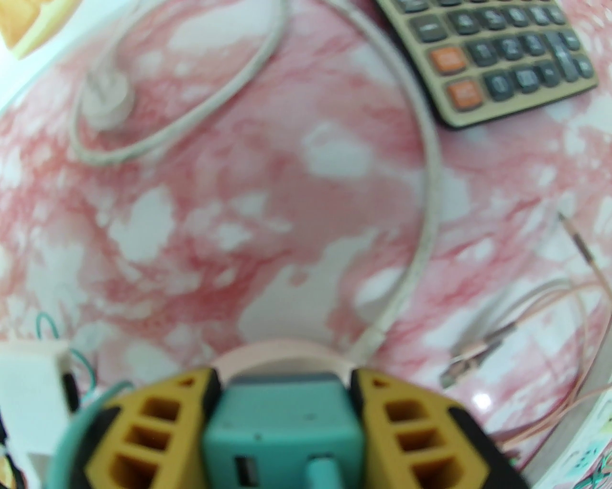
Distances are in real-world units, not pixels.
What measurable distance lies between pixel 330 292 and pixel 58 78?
27.5 cm

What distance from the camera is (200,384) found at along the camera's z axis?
77 mm

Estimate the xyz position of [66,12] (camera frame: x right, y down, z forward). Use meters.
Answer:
(-0.197, -0.196, 0.170)

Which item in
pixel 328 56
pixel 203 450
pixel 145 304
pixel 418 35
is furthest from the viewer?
pixel 145 304

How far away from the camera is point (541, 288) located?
0.13 m

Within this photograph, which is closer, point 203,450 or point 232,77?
point 203,450

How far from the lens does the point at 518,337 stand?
129mm

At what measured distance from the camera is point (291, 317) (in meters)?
0.15

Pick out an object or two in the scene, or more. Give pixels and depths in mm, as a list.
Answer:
- teal plug [281,430]: 61 mm

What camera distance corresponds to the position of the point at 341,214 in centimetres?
14.9

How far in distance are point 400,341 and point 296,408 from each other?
9.0 cm

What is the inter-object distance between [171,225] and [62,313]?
0.13 metres

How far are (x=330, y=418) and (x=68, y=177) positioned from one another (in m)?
0.22

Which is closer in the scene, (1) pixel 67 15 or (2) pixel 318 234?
(2) pixel 318 234

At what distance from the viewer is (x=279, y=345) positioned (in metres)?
0.15

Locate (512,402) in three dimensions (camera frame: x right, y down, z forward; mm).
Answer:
(134, 102, 128)

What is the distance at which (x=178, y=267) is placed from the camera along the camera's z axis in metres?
0.17

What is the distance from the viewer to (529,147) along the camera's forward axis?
12.7 centimetres
